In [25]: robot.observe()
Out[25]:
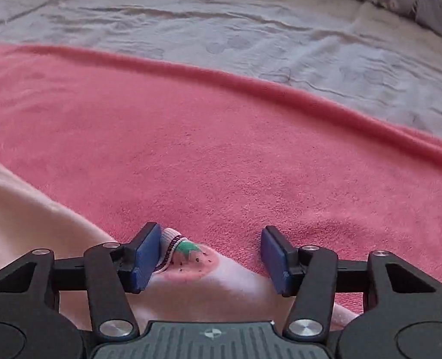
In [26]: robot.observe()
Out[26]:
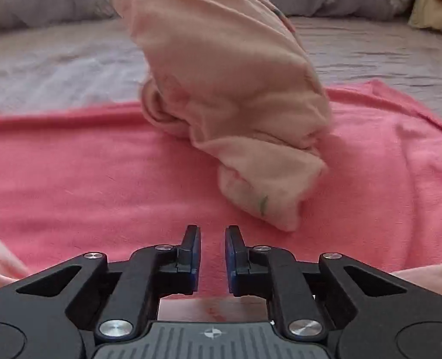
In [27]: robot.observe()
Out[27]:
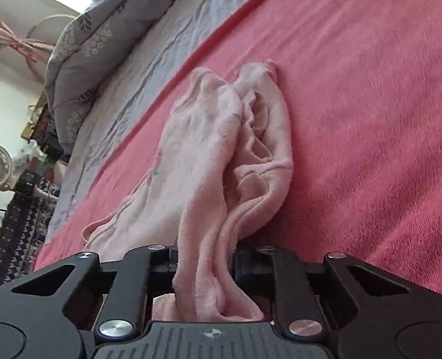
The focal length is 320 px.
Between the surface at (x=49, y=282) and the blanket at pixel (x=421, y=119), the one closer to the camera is the surface at (x=49, y=282).
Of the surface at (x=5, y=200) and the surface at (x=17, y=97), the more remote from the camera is the surface at (x=17, y=97).
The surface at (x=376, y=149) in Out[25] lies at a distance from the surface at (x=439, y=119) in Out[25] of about 125 mm.
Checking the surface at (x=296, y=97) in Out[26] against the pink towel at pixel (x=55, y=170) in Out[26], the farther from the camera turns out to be the pink towel at pixel (x=55, y=170) in Out[26].
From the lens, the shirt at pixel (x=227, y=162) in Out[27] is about 150 mm away.
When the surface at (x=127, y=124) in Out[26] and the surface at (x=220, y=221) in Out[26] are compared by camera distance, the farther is the surface at (x=127, y=124) in Out[26].
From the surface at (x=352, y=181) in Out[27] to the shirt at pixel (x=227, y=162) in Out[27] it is 59 mm.
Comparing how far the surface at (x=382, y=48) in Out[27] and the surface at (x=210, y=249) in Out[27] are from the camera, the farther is the surface at (x=382, y=48) in Out[27].
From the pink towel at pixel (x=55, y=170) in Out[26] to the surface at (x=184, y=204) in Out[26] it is 114 mm.
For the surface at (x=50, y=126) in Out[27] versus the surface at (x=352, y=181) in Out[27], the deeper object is the surface at (x=50, y=126) in Out[27].
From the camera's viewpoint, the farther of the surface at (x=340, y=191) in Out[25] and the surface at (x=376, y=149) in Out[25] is the surface at (x=376, y=149) in Out[25].
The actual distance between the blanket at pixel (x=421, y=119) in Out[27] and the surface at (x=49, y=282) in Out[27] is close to 153 mm.
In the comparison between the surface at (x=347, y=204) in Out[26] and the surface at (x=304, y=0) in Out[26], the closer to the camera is the surface at (x=347, y=204) in Out[26].
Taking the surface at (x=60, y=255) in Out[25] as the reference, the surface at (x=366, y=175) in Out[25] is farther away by 79 mm.
